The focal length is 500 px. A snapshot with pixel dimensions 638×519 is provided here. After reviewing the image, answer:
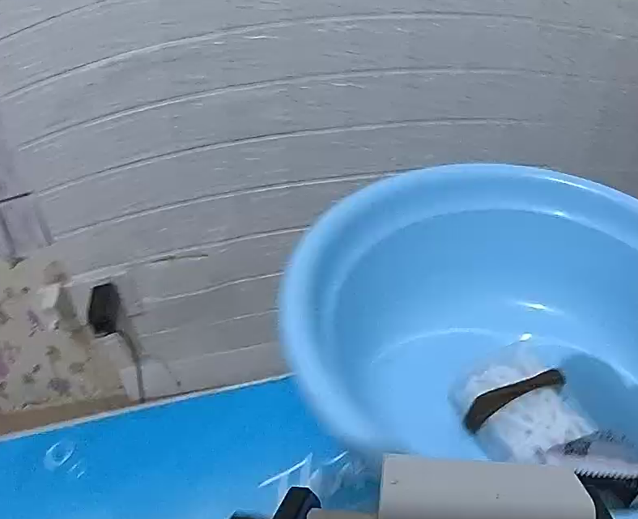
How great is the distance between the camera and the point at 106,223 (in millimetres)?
681

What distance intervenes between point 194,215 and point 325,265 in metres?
0.484

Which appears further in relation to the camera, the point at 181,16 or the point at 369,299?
the point at 181,16

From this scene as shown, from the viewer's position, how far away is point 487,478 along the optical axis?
0.088m

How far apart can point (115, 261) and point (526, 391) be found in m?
0.647

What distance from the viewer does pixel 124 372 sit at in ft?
2.817

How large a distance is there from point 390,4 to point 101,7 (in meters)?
0.341

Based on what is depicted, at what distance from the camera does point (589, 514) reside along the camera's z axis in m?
0.076

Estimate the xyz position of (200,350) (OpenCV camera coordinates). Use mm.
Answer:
(-213, 151, 853)

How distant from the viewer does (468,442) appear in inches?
9.55

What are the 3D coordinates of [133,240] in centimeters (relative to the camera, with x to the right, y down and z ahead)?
(-27.6, -3.8, 70.2)

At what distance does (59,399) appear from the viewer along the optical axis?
0.882 m

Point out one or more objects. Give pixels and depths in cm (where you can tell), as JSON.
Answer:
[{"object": "scenic-printed worktop", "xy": [31, 516], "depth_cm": 24.0}, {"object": "dark band", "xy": [499, 399]}]

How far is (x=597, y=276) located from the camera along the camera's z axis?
0.953ft

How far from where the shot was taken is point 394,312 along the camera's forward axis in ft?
0.976

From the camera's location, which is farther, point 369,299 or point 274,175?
point 274,175

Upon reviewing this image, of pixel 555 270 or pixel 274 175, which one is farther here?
pixel 274 175

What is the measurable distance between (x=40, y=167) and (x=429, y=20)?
53.2cm
